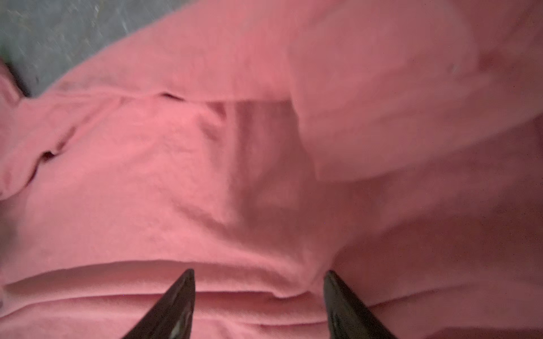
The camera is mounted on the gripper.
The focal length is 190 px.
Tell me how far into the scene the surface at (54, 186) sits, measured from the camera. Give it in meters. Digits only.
0.184
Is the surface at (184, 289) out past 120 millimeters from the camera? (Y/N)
N
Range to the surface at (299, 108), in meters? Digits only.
0.106
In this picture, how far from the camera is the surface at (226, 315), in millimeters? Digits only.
125
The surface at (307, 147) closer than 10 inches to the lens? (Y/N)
Y
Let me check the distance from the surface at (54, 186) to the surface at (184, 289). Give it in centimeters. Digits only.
19.9
